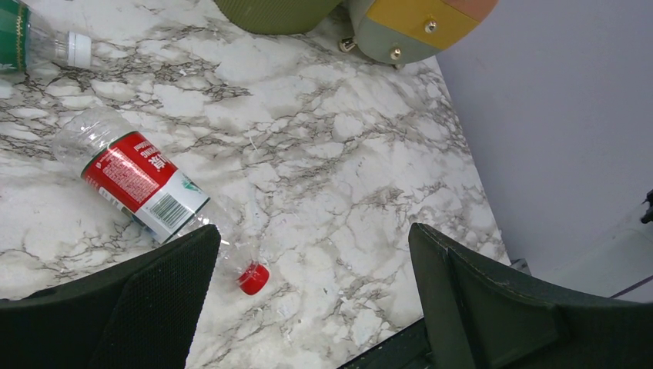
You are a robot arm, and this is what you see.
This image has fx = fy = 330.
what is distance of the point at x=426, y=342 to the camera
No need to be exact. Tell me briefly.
Estimated at 520 mm.

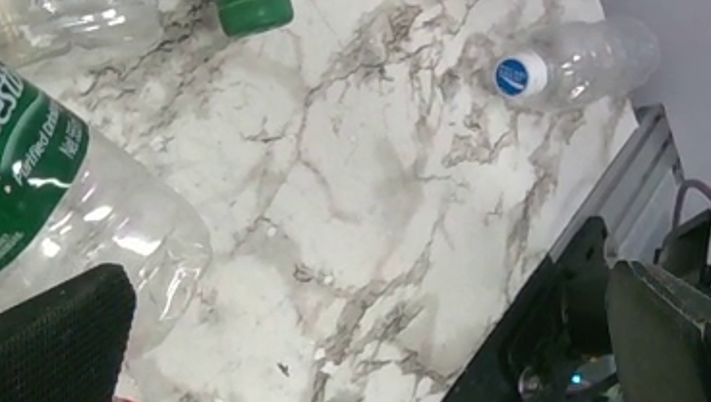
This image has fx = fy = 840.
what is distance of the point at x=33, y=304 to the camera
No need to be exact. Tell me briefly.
Estimated at 121 mm.

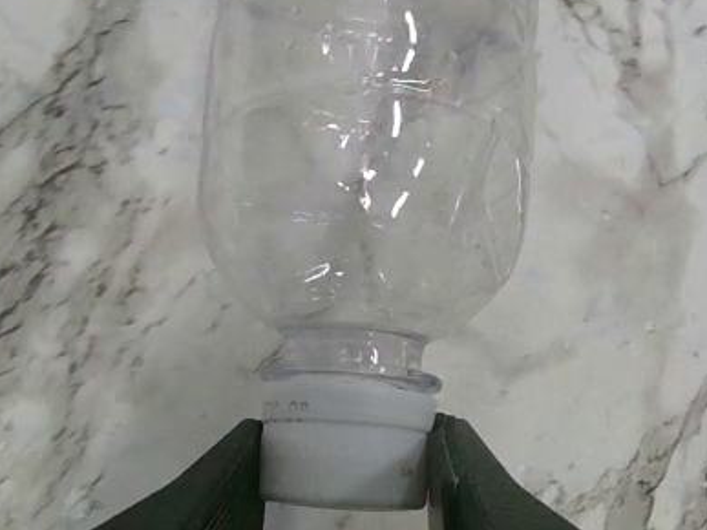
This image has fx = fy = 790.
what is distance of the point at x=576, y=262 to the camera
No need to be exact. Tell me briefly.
Estimated at 227 mm.

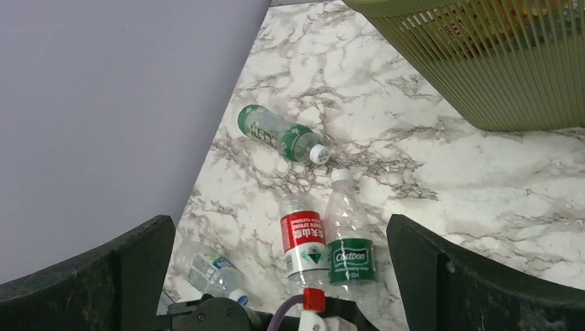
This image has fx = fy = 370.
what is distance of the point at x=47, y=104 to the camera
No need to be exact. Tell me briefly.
Estimated at 665 mm.

